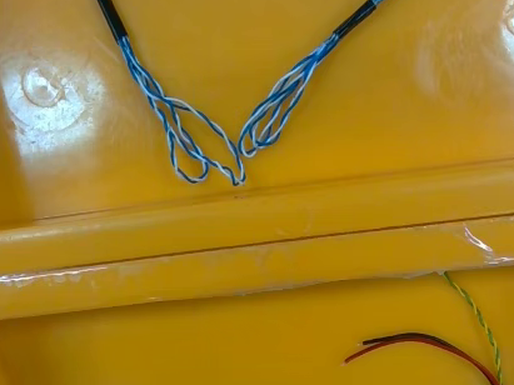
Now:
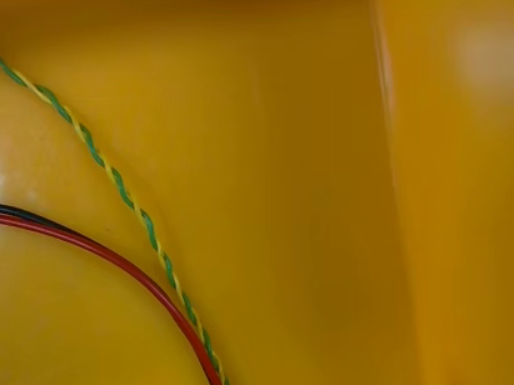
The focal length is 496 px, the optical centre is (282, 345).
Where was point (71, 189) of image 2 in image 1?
[464, 332]
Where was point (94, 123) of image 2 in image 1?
[481, 305]
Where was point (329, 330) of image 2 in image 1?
out of view
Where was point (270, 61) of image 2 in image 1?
out of view
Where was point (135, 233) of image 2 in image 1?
[487, 353]
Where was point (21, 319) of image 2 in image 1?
out of view
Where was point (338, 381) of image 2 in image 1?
out of view
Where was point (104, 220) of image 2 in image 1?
[474, 346]
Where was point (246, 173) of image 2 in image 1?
out of view
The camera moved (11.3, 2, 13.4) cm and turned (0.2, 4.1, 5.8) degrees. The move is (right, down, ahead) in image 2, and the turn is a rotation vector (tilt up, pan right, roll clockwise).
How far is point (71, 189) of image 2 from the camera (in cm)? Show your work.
Match in image 1: (464, 332)
Lens distortion: small
Without the rotation = (464, 332) rotated by (-0.2, -4.1, -5.8) degrees = (423, 318)
Disparity in x = 423 − 71 = 352 px
Pixels from centre = 423 − 282 = 141 px
Depth = (focal length × move right − pixels from centre × move ahead) ÷ disparity = (496 × 11.3 − 141 × 13.4) ÷ 352 = (5604.8 − 1889.4) ÷ 352 = 3715.4 ÷ 352 = 10.6 cm
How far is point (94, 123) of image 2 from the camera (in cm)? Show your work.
Match in image 1: (481, 305)
Lens distortion: small
Without the rotation = (481, 305) rotated by (-0.2, -4.1, -5.8) degrees = (436, 290)
Disparity in x = 436 − 94 = 342 px
Pixels from centre = 436 − 282 = 154 px
Depth = (focal length × move right − pixels from centre × move ahead) ÷ disparity = (496 × 11.3 − 154 × 13.4) ÷ 342 = (5604.8 − 2063.6) ÷ 342 = 3541.2 ÷ 342 = 10.4 cm
